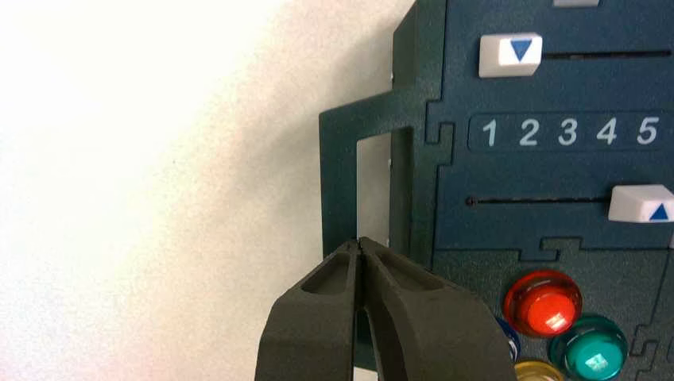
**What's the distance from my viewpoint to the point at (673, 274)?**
roughly 11.5 cm

